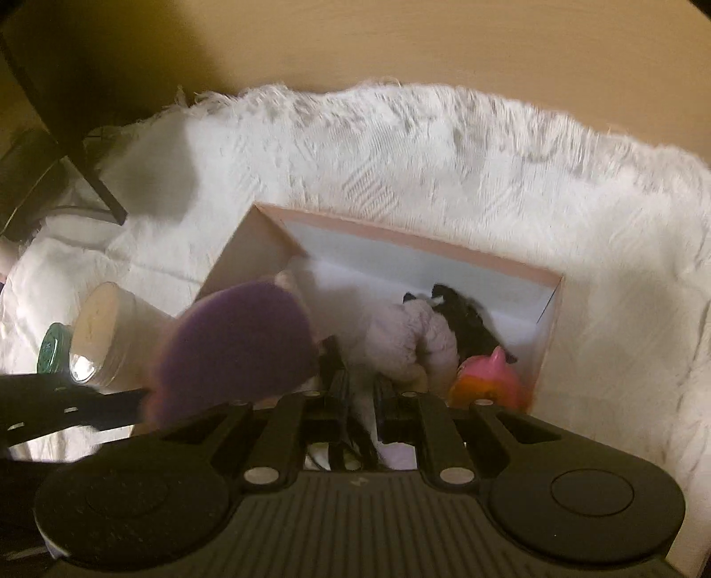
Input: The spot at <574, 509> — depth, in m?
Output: 0.042
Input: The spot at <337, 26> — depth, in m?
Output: 0.173
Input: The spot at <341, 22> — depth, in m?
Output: 0.169
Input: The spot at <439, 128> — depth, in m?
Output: 0.205
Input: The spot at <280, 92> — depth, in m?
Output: 0.213
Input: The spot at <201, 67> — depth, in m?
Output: 0.233
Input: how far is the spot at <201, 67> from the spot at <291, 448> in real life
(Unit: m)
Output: 0.339
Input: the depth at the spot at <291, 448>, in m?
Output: 0.066
